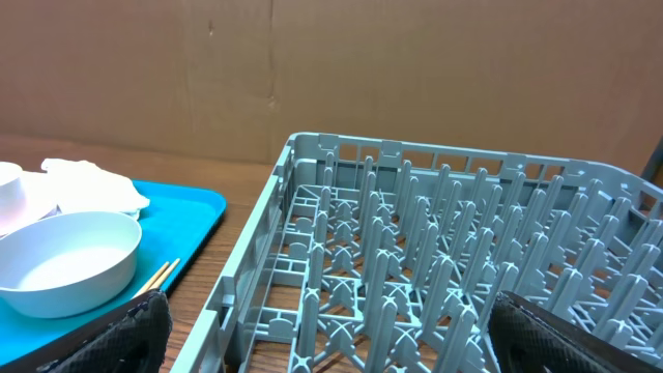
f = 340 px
Prompt: Camera distance of the bowl seen at (67,255)? Measure in inches.
Response: 13.6

Prompt: Checking alignment with the bowl seen at (67,255): does the arm go left or right?
Response: left

